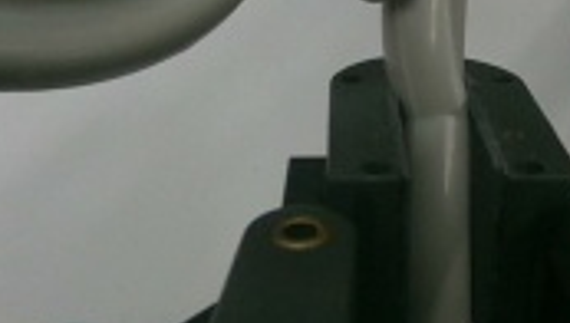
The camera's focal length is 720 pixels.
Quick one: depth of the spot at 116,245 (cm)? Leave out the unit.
25.6
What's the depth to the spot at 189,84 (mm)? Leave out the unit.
292
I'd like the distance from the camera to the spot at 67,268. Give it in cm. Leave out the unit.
25.2
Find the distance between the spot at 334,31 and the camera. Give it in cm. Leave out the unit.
30.7
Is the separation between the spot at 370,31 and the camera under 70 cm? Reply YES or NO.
YES
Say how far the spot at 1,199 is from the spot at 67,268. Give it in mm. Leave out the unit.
38
